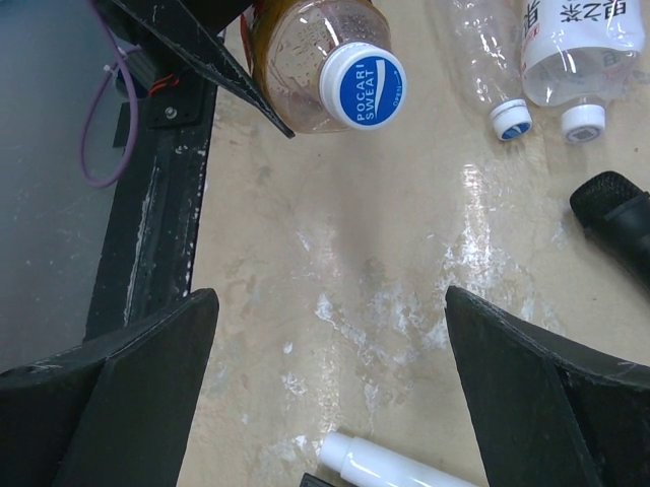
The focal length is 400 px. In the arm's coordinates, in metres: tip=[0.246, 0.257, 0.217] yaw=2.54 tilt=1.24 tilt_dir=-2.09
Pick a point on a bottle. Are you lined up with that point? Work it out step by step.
Bottle: at (581, 50)
Going straight down, the gripper lands at: (388, 352)
Gap right in the image ≈ 0.165 m
Gap up in the image ≈ 0.213 m
Image right, in the arm's axes = (cos(yaw), sin(yaw)) = (cos(2.54), sin(2.54)) = (-0.824, 0.566)
Image up, in the arm's axes = (-sin(yaw), cos(yaw)) = (-0.566, -0.824)
Move = gap right * image right + gap up * image up = 0.165 * (-0.824, 0.566) + 0.213 * (-0.566, -0.824) = (-0.257, -0.082) m
Target = tip + move = (0.246, 0.257) + (-0.257, -0.082) = (-0.011, 0.175) m
Length of the move = sqrt((-0.257)^2 + (-0.082)^2) = 0.270 m
Lined up (within 0.02 m)? 0.270 >= 0.02, so no
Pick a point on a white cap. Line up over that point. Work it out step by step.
White cap: at (362, 86)
Going straight down, the gripper lands at: (388, 352)
Gap right in the image ≈ 0.019 m (as if seen from straight overhead; perspective puts the point's pixel left of the landing spot)
Gap up in the image ≈ 0.069 m
Image right, in the arm's axes = (cos(yaw), sin(yaw)) = (cos(2.54), sin(2.54)) = (-0.824, 0.566)
Image up, in the arm's axes = (-sin(yaw), cos(yaw)) = (-0.566, -0.824)
Move = gap right * image right + gap up * image up = 0.019 * (-0.824, 0.566) + 0.069 * (-0.566, -0.824) = (-0.055, -0.046) m
Target = tip + move = (0.246, 0.257) + (-0.055, -0.046) = (0.191, 0.211) m
Length of the move = sqrt((-0.055)^2 + (-0.046)^2) = 0.072 m
Already lined up (within 0.02 m)? 0.072 >= 0.02, so no
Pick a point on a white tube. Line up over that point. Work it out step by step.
White tube: at (364, 464)
Going straight down, the gripper lands at: (388, 352)
Gap right in the image ≈ -0.019 m
Gap up in the image ≈ -0.081 m
Image right, in the arm's axes = (cos(yaw), sin(yaw)) = (cos(2.54), sin(2.54)) = (-0.824, 0.566)
Image up, in the arm's axes = (-sin(yaw), cos(yaw)) = (-0.566, -0.824)
Move = gap right * image right + gap up * image up = -0.019 * (-0.824, 0.566) + (-0.081) * (-0.566, -0.824) = (0.062, 0.056) m
Target = tip + move = (0.246, 0.257) + (0.062, 0.056) = (0.308, 0.313) m
Length of the move = sqrt(0.062^2 + 0.056^2) = 0.084 m
Already lined up (within 0.02 m)? 0.084 >= 0.02, so no
